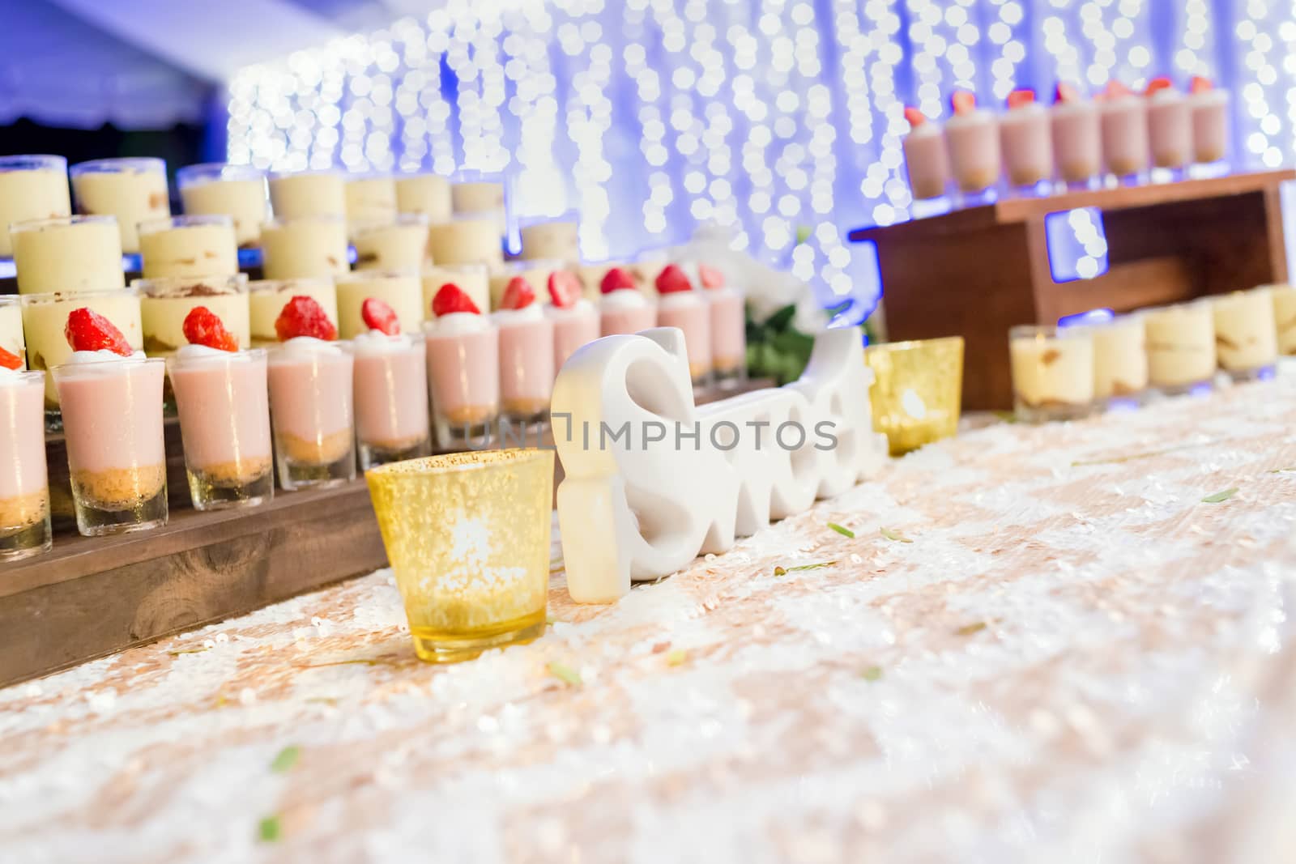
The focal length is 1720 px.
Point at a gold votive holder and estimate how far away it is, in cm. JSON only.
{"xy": [468, 546], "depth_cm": 56.1}
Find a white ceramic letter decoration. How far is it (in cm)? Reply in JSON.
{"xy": [697, 455], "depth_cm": 65.7}
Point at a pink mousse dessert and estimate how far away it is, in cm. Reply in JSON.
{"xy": [112, 427], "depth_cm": 64.8}
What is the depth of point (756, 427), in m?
0.70
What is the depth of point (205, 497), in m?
0.70
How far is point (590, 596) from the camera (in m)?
0.62
